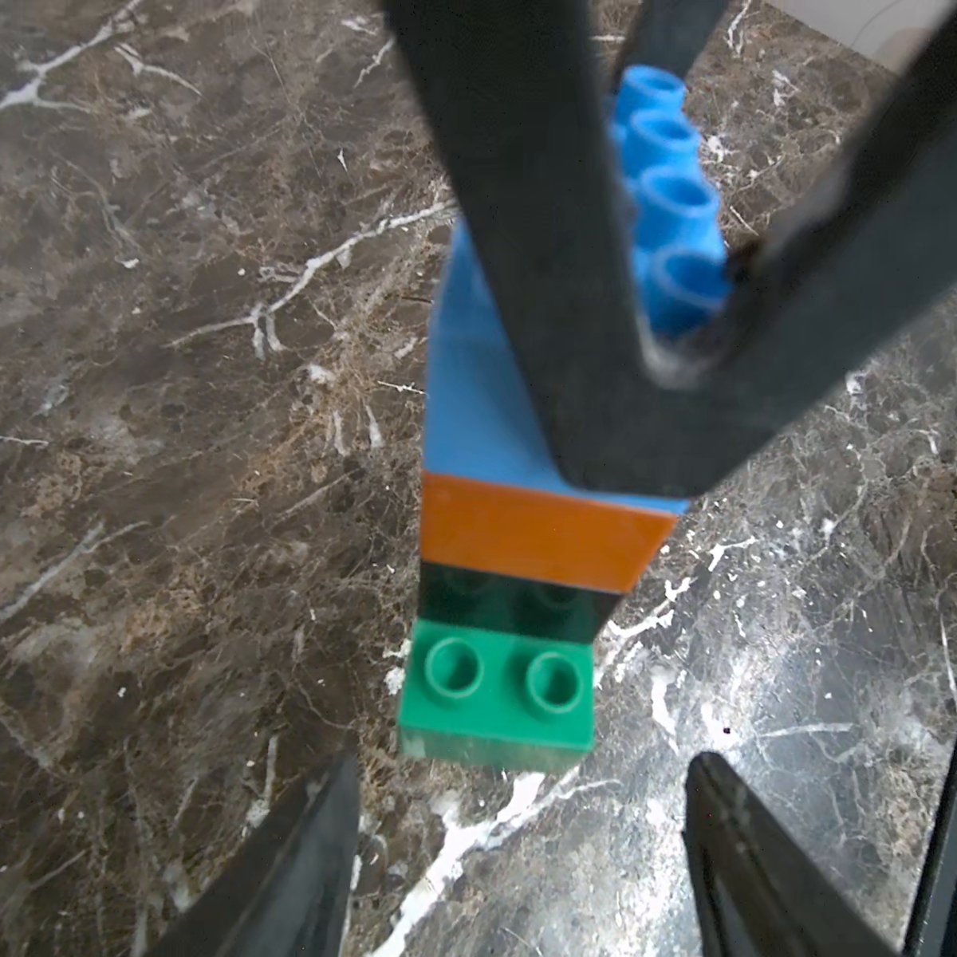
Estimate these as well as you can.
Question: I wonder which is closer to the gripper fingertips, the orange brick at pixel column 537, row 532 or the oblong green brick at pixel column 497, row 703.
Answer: the oblong green brick

